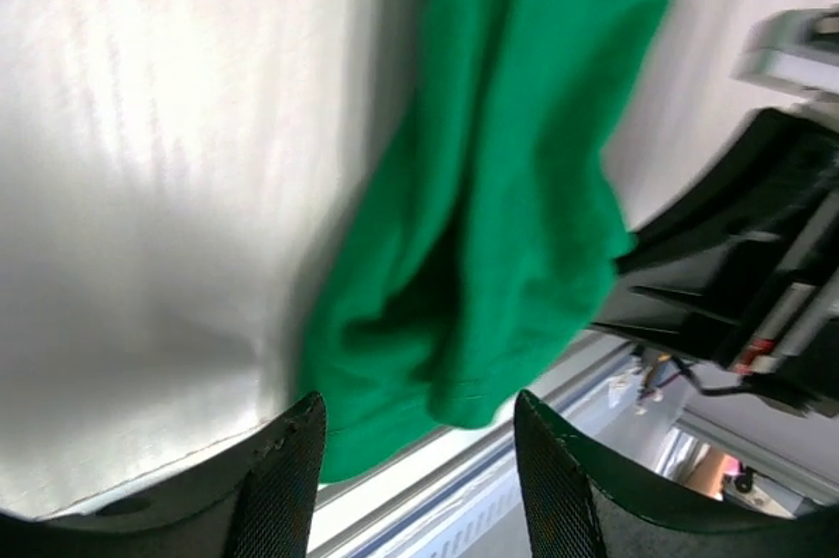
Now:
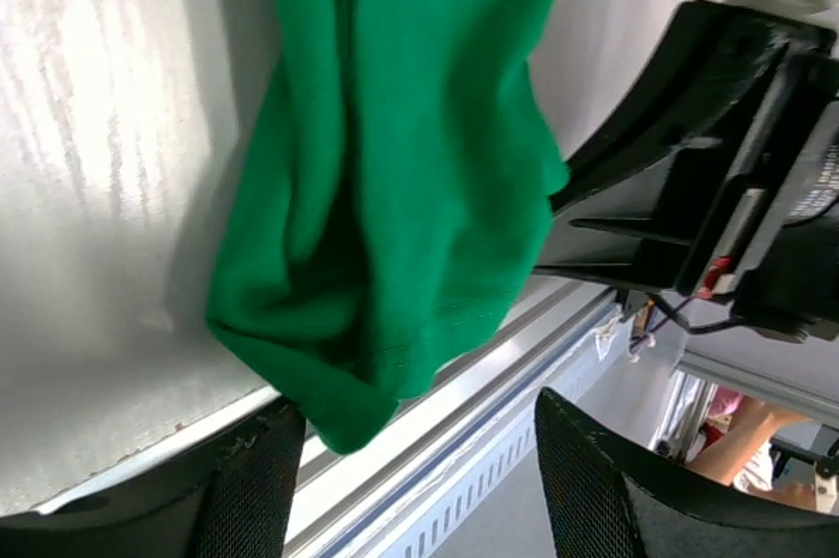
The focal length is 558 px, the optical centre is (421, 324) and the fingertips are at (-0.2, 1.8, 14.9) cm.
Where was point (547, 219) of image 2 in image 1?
[609, 280]
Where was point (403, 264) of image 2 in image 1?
[486, 305]
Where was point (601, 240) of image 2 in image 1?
[654, 307]
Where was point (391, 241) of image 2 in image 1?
[480, 284]
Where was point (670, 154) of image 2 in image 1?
[728, 241]
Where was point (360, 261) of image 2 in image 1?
[447, 298]
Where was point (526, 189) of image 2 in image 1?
[594, 251]
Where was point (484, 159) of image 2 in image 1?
[564, 220]
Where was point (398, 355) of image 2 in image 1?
[473, 388]
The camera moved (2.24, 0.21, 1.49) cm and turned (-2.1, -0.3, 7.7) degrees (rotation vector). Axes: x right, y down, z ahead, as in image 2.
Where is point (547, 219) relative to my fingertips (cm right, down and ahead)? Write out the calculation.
Same point in image 1: (609, 280)
Lens distortion: small
With the camera's turn undone = (609, 280) rotated by (2.1, 0.3, -7.7) degrees = (604, 234)
Shift in x = 604 - 547 = 57 px
Pixels from centre = 604 - 421 = 183 px
Depth = (focal length × move right - pixels from centre × move ahead) / shift = (558 × 2.24 - 183 × 1.49) / 57 = (1249.92 - 272.67) / 57 = 977.25 / 57 = 17.1 cm
Right of the camera = (x - centre x) × depth / focal length = (547 - 421) × 17.1 / 558 = 3.9 cm
Down from the camera = (y - centre y) × depth / focal length = (219 - 324) × 17.1 / 558 = -3.2 cm
From the fingertips = (right, down, depth) - fingertips = (3.9, -3.2, 17.1) - (-0.2, 1.8, 14.9) = (4.1, -5.0, 2.2) cm
Would the fingertips close on that exact spot? no
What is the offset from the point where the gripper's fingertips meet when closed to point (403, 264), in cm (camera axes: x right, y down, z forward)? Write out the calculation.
Same point in image 1: (486, 305)
Lens distortion: small
With the camera's turn undone = (486, 305) rotated by (2.1, 0.3, -7.7) degrees = (485, 276)
Shift in x = 485 - 403 = 82 px
Pixels from centre = 485 - 421 = 64 px
Depth = (focal length × move right - pixels from centre × move ahead) / shift = (558 × 2.24 - 64 × 1.49) / 82 = (1249.92 - 95.36) / 82 = 1154.56 / 82 = 14.1 cm
Right of the camera = (x - centre x) × depth / focal length = (403 - 421) × 14.1 / 558 = -0.5 cm
Down from the camera = (y - centre y) × depth / focal length = (264 - 324) × 14.1 / 558 = -1.5 cm
From the fingertips = (right, down, depth) - fingertips = (-0.5, -1.5, 14.1) - (-0.2, 1.8, 14.9) = (-0.3, -3.3, -0.8) cm
Would the fingertips close on that exact spot? no
